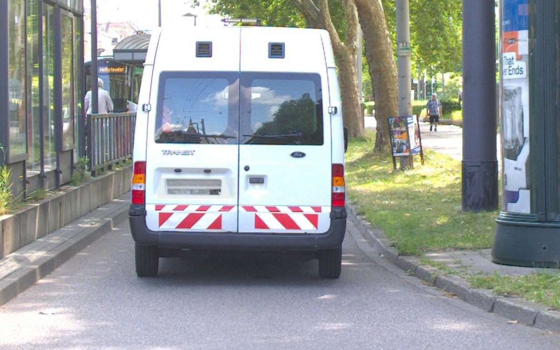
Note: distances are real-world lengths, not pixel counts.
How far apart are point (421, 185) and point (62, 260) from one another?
50.1 ft

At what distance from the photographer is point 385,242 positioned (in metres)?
18.5

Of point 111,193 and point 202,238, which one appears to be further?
point 111,193

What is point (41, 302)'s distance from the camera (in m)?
12.6

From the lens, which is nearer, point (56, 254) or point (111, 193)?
point (56, 254)

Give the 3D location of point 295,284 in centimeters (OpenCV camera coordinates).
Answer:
(14, 99, 1416)

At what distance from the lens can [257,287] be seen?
13621mm

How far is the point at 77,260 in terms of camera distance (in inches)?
624

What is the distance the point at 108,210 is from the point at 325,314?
34.7 feet

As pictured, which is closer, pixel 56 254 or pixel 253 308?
pixel 253 308

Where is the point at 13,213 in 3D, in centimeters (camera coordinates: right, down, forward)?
(-262, 37, 1521)

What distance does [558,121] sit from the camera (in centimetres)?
1417

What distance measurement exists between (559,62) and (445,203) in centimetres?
1045

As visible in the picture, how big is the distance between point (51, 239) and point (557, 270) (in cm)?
575

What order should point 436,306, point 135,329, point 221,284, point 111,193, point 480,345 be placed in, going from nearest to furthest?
point 480,345, point 135,329, point 436,306, point 221,284, point 111,193

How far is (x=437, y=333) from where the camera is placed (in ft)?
35.7

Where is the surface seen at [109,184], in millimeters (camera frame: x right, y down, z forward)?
(-2487, 140, 22491)

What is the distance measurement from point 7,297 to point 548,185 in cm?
518

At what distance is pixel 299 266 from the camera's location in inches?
538

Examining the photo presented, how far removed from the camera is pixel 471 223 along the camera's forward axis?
65.9 ft

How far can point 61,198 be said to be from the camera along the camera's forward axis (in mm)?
18199

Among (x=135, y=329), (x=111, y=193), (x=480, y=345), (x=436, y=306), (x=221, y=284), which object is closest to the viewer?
(x=480, y=345)

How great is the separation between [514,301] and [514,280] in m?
1.77
